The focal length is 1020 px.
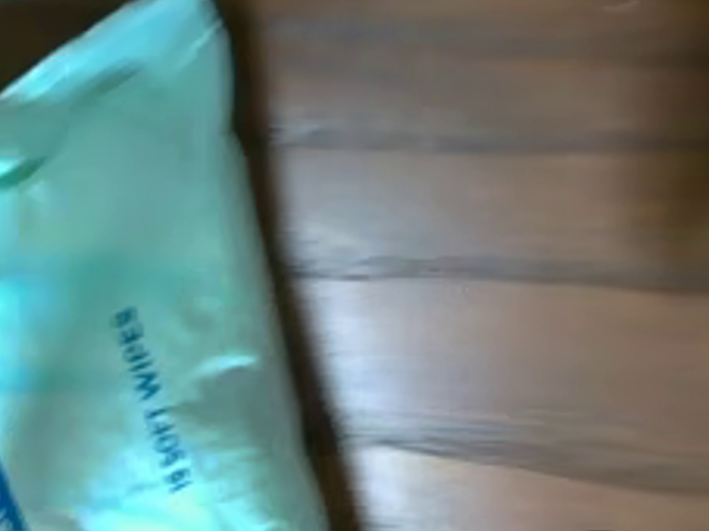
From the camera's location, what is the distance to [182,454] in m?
0.106

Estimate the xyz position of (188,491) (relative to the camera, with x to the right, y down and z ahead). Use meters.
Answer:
(-0.018, 0.024, 0.107)

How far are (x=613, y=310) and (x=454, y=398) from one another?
0.023m

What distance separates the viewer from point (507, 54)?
111mm

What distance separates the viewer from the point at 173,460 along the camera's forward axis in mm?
106

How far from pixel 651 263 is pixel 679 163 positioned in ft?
0.041

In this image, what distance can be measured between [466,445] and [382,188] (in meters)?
0.038

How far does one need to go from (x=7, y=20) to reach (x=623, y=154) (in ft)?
0.229

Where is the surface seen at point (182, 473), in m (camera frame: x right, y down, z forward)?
(-0.018, 0.022, 0.107)

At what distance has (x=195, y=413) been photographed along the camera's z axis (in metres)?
0.106

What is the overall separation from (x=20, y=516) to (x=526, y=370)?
0.208 ft

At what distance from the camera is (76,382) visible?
0.102 metres

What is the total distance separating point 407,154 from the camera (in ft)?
0.380

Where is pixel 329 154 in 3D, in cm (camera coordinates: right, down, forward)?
(-0.3, -1.3, 11.6)

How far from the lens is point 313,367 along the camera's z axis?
0.130 meters

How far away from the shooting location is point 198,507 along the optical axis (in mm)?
108

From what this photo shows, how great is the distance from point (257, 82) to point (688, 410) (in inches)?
2.68

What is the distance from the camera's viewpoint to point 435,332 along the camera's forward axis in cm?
12.7
